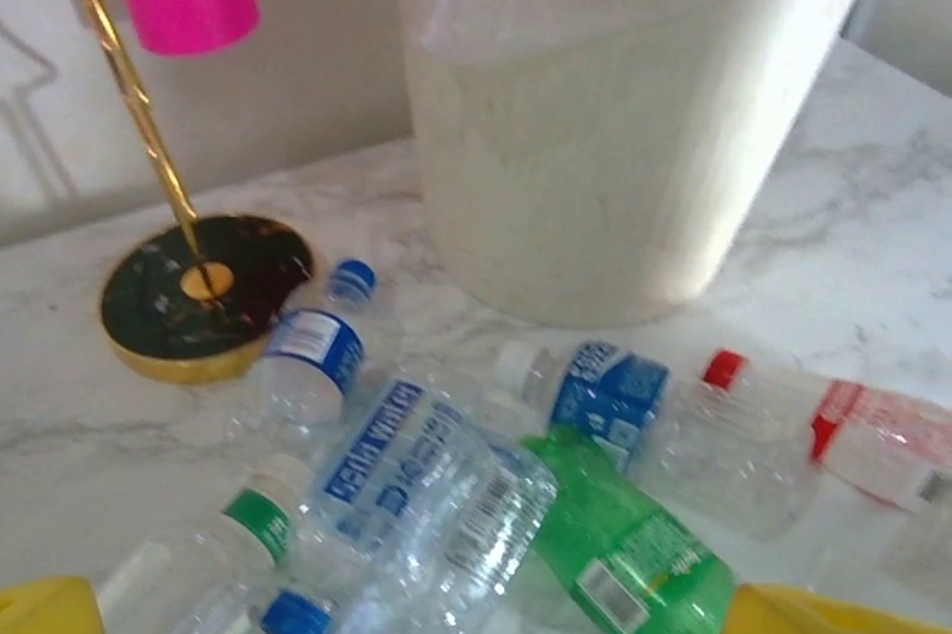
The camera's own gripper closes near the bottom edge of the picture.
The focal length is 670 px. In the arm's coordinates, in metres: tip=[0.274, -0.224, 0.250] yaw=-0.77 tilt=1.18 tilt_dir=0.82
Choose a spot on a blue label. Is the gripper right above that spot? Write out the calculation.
Blue label: at (628, 402)
Where the gripper would land: below the picture
Error right in the picture ~ 0.100 m
Error up in the picture ~ 0.175 m
Picture right, in the arm's axes = (cos(yaw), sin(yaw)) = (cos(-0.77), sin(-0.77)) = (0.718, -0.696)
Picture up, in the arm's axes = (-sin(yaw), cos(yaw)) = (0.696, 0.718)
Move = error right * picture right + error up * picture up = 0.100 * (0.718, -0.696) + 0.175 * (0.696, 0.718) = (0.194, 0.056) m
Goal = tip + move = (0.274, -0.224) + (0.194, 0.056) = (0.468, -0.168) m
Distance to move = sqrt(0.194**2 + 0.056**2) = 0.202 m
Lined up (within 0.02 m)? 0.202 >= 0.02, so no
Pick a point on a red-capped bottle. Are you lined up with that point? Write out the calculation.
Red-capped bottle: at (816, 428)
Where the gripper would land: below the picture
Error right in the picture ~ 0.204 m
Error up in the picture ~ 0.176 m
Picture right, in the arm's axes = (cos(yaw), sin(yaw)) = (cos(-0.77), sin(-0.77)) = (0.718, -0.696)
Picture up, in the arm's axes = (-sin(yaw), cos(yaw)) = (0.696, 0.718)
Move = error right * picture right + error up * picture up = 0.204 * (0.718, -0.696) + 0.176 * (0.696, 0.718) = (0.269, -0.016) m
Goal = tip + move = (0.274, -0.224) + (0.269, -0.016) = (0.543, -0.240) m
Distance to move = sqrt(0.269**2 + (-0.016)**2) = 0.269 m
Lined up (within 0.02 m)? 0.269 >= 0.02, so no
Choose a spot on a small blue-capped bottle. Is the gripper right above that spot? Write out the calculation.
Small blue-capped bottle: at (306, 351)
Where the gripper would land: below the picture
Error right in the picture ~ -0.067 m
Error up in the picture ~ 0.219 m
Picture right, in the arm's axes = (cos(yaw), sin(yaw)) = (cos(-0.77), sin(-0.77)) = (0.718, -0.696)
Picture up, in the arm's axes = (-sin(yaw), cos(yaw)) = (0.696, 0.718)
Move = error right * picture right + error up * picture up = -0.067 * (0.718, -0.696) + 0.219 * (0.696, 0.718) = (0.104, 0.204) m
Goal = tip + move = (0.274, -0.224) + (0.104, 0.204) = (0.378, -0.020) m
Distance to move = sqrt(0.104**2 + 0.204**2) = 0.229 m
Lined up (within 0.02 m)? 0.229 >= 0.02, so no
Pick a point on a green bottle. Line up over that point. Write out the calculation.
Green bottle: at (628, 573)
Where the gripper would land: below the picture
Error right in the picture ~ 0.085 m
Error up in the picture ~ 0.086 m
Picture right, in the arm's axes = (cos(yaw), sin(yaw)) = (cos(-0.77), sin(-0.77)) = (0.718, -0.696)
Picture up, in the arm's axes = (-sin(yaw), cos(yaw)) = (0.696, 0.718)
Move = error right * picture right + error up * picture up = 0.085 * (0.718, -0.696) + 0.086 * (0.696, 0.718) = (0.121, 0.003) m
Goal = tip + move = (0.274, -0.224) + (0.121, 0.003) = (0.395, -0.221) m
Distance to move = sqrt(0.121**2 + 0.003**2) = 0.121 m
Lined up to begin with (within 0.02 m)? 0.121 >= 0.02, so no
